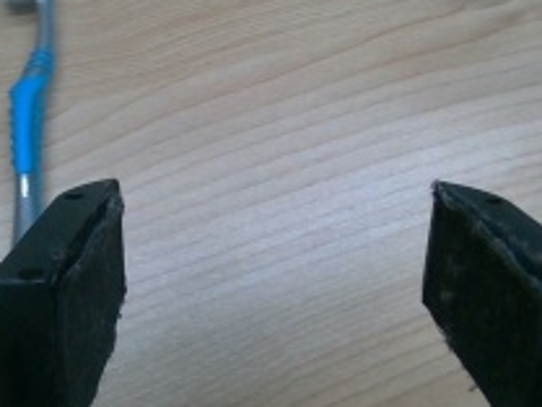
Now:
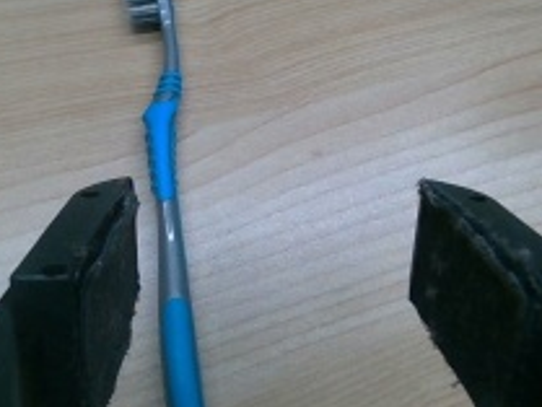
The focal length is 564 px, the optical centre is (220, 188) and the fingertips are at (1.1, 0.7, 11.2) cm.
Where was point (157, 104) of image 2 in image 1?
[25, 80]
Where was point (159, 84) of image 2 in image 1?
[28, 61]
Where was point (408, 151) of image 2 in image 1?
[286, 120]
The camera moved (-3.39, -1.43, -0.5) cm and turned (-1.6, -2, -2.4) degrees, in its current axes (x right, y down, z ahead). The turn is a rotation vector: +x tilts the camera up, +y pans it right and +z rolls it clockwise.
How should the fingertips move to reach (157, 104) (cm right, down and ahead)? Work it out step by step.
Match in image 1: (25, 80)
Lens distortion: small
Corrected for the turn = (25, 80) rotated by (1.6, 2, 2.4) degrees = (51, 57)
Parallax in x = 51 - 157 = -106 px
Pixels from centre = 51 - 220 = -169 px
Depth = (focal length × move right - pixels from centre × move ahead) / parallax = (564 × (-3.39) - (-169) × (-0.5)) / (-106) = (-1911.96 - 84.5) / (-106) = -1996.46 / (-106) = 18.8 cm
Right of the camera = (x - centre x) × depth / focal length = (157 - 220) × 18.8 / 564 = -2.1 cm
Down from the camera = (y - centre y) × depth / focal length = (104 - 188) × 18.8 / 564 = -2.8 cm
Offset = (right, down, depth) - fingertips = (-2.1, -2.8, 18.8) - (1.1, 0.7, 11.2) = (-3.2, -3.5, 7.6) cm
Between the fingers? no
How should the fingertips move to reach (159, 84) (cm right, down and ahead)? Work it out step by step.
Match in image 1: (28, 61)
Lens distortion: small
Corrected for the turn = (28, 61) rotated by (1.6, 2, 2.4) degrees = (54, 38)
Parallax in x = 54 - 159 = -105 px
Pixels from centre = 54 - 220 = -166 px
Depth = (focal length × move right - pixels from centre × move ahead) / parallax = (564 × (-3.39) - (-166) × (-0.5)) / (-105) = (-1911.96 - 83) / (-105) = -1994.96 / (-105) = 19.0 cm
Right of the camera = (x - centre x) × depth / focal length = (159 - 220) × 19.0 / 564 = -2.1 cm
Down from the camera = (y - centre y) × depth / focal length = (84 - 188) × 19.0 / 564 = -3.5 cm
Offset = (right, down, depth) - fingertips = (-2.1, -3.5, 19.0) - (1.1, 0.7, 11.2) = (-3.2, -4.2, 7.8) cm
Between the fingers? no
